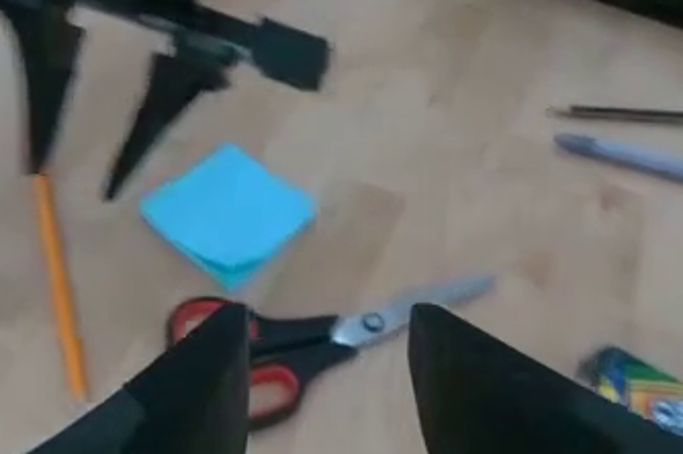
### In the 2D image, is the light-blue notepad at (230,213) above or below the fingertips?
above

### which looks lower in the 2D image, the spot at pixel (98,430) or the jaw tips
the spot at pixel (98,430)

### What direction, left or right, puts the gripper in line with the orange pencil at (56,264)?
left

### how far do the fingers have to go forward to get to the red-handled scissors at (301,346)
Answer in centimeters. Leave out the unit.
19.9

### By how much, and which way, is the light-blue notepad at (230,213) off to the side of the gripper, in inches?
left by 1.4

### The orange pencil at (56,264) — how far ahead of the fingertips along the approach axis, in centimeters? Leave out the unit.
23.1

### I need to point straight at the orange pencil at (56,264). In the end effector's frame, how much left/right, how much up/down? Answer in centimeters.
left by 12.8, down by 8.9

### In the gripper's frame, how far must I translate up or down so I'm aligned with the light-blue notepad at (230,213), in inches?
down by 2.8

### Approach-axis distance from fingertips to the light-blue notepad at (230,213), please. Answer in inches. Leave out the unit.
10.5

